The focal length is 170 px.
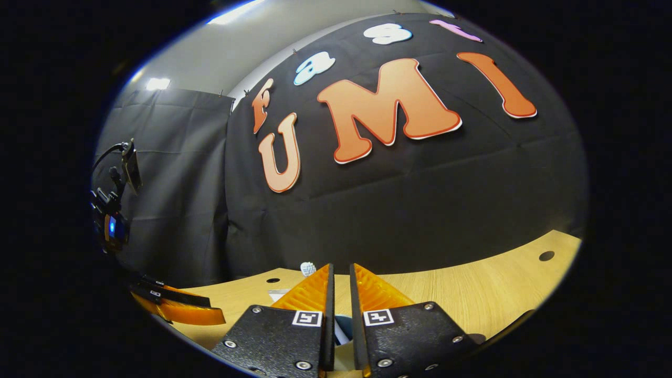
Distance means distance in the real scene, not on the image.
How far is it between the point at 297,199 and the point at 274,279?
0.381 metres

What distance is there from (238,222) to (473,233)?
39.22 inches

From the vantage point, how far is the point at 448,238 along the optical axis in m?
0.332

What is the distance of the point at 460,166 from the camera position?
307mm

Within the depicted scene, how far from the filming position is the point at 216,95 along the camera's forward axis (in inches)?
30.47

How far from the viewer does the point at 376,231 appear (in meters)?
0.439

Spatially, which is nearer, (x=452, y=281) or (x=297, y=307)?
(x=297, y=307)

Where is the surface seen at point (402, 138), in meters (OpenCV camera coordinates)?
(0.161, -0.157, 0.377)

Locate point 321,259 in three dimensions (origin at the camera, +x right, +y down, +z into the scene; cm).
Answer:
(-5.9, 26.0, 55.1)

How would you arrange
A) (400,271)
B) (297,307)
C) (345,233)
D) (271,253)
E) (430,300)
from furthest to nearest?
(271,253)
(345,233)
(400,271)
(430,300)
(297,307)

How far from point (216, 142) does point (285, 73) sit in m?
0.630

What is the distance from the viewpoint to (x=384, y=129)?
0.395 m

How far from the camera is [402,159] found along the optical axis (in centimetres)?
38.4

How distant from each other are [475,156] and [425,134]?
138 mm

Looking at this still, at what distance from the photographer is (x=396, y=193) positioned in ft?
1.321

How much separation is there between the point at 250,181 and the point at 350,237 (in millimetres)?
627

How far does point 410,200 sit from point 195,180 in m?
1.021

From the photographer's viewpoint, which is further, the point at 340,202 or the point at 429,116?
the point at 340,202

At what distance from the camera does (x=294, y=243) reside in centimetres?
63.0

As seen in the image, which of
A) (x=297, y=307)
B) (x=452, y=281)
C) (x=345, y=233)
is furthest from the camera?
(x=345, y=233)

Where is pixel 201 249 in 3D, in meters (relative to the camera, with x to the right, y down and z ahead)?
(-0.726, 0.335, 0.620)

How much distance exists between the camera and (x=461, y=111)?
0.904 feet

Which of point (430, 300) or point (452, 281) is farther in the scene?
point (452, 281)
